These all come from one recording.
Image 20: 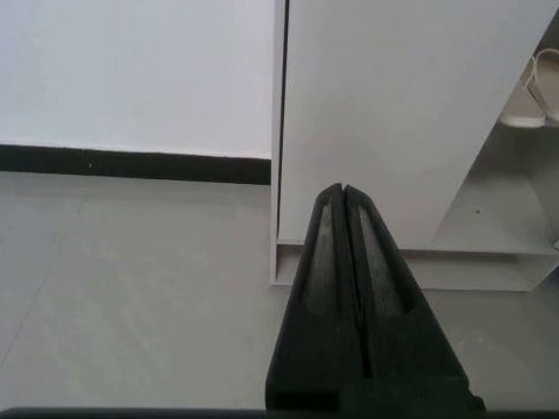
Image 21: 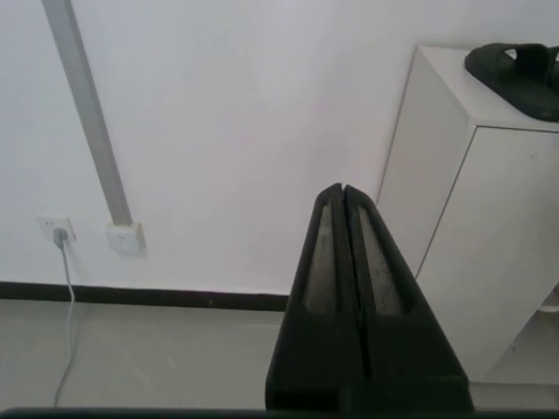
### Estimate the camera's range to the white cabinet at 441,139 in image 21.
42 centimeters

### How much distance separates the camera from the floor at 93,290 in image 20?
59 centimeters

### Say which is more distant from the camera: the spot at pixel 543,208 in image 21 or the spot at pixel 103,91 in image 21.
The spot at pixel 103,91 in image 21

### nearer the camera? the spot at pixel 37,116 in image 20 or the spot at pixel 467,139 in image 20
The spot at pixel 467,139 in image 20

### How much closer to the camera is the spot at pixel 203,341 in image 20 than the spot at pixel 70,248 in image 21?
28 centimeters

